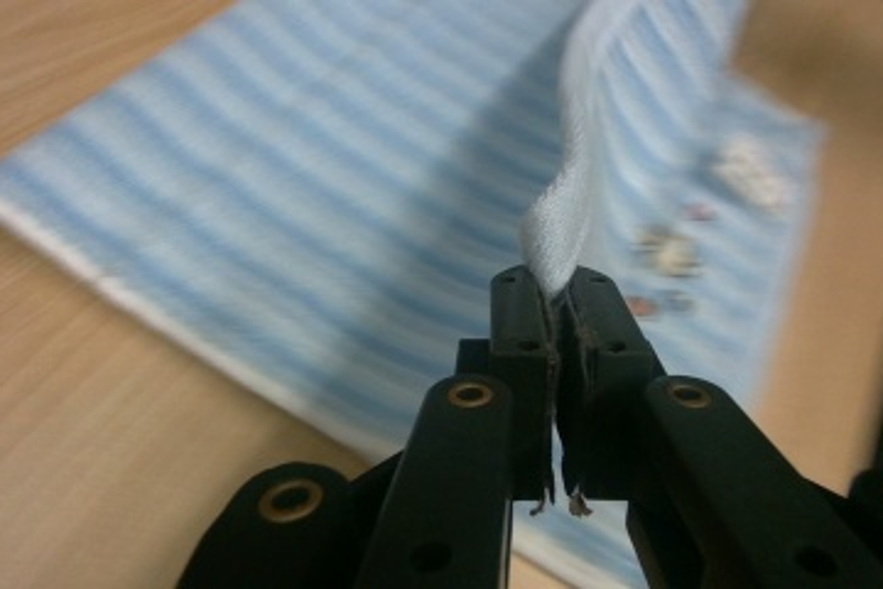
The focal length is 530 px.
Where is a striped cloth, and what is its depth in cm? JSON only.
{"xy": [283, 192], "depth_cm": 19.8}
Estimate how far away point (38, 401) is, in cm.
15.3
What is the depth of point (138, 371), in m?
0.162
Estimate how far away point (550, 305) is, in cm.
11.0
